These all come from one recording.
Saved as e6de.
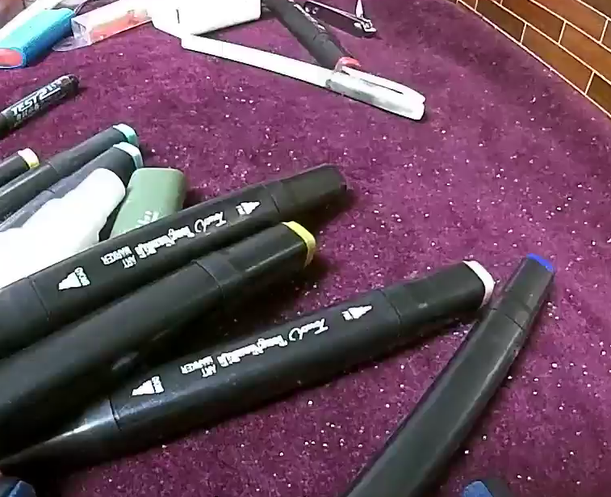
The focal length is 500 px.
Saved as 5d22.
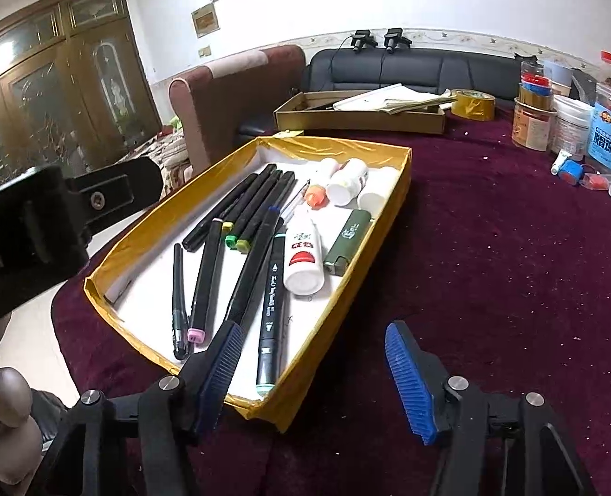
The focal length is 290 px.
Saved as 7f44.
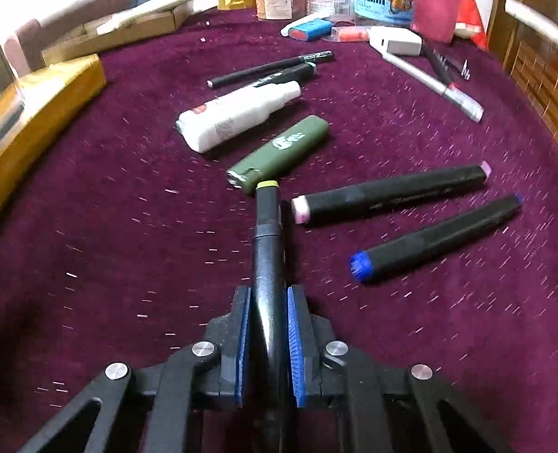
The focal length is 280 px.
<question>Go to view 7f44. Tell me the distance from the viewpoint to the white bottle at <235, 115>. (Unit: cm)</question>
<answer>17.9 cm.</answer>
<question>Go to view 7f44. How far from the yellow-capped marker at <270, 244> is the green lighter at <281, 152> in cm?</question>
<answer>6.7 cm.</answer>
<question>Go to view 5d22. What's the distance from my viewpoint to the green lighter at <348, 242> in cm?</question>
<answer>24.0 cm.</answer>
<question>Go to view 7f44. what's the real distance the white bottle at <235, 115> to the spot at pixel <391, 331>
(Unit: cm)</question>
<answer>16.0 cm.</answer>
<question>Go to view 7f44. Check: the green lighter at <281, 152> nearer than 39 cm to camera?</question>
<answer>Yep.</answer>
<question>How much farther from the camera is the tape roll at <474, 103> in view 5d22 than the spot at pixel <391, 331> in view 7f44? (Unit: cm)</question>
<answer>34.6 cm.</answer>
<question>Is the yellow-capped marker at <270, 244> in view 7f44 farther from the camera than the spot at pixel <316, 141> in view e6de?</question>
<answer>Nope.</answer>
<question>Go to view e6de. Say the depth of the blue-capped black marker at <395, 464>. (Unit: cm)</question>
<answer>10.0 cm.</answer>
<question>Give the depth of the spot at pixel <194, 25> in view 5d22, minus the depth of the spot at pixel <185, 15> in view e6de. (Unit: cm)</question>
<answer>157.0 cm.</answer>
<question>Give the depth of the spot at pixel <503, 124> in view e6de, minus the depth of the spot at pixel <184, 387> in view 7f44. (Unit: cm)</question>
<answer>16.3 cm.</answer>
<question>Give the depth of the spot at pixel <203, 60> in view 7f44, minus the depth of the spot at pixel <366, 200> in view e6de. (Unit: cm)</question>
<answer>10.7 cm.</answer>
